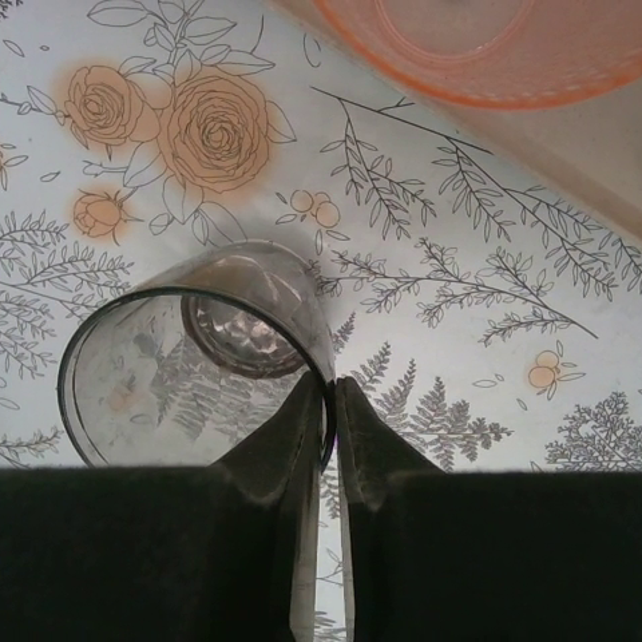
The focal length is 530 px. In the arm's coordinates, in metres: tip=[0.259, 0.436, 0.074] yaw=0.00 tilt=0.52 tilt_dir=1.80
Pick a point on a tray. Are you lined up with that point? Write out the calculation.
Tray: pixel (602, 150)
Going straight down, the gripper lands at: (329, 386)
Gap right in the image ≈ 0.082 m
Gap up in the image ≈ 0.063 m
Image right, in the arm's axes = (cos(yaw), sin(yaw)) = (cos(0.00), sin(0.00)) = (1.000, 0.000)
Image up, in the arm's axes = (-sin(yaw), cos(yaw)) = (0.000, 1.000)
Move = gap right × image right + gap up × image up = 0.082 × (1.000, 0.000) + 0.063 × (0.000, 1.000) = (0.082, 0.063) m
Target = tip + move = (0.259, 0.436) + (0.082, 0.063) = (0.341, 0.499) m
Length of the move = √(0.082² + 0.063²) = 0.103 m
Lined up (within 0.02 m)? 0.103 ≥ 0.02, so no
